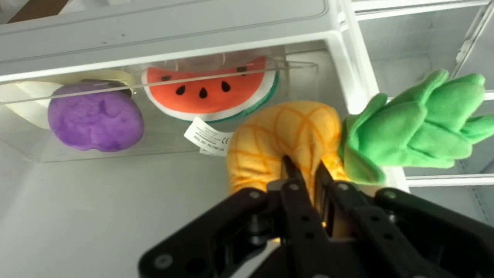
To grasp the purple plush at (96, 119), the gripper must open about 5.3 cm.
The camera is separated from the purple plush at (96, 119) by 26.0 cm.
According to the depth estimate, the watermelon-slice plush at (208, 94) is 27.2 cm from the camera.
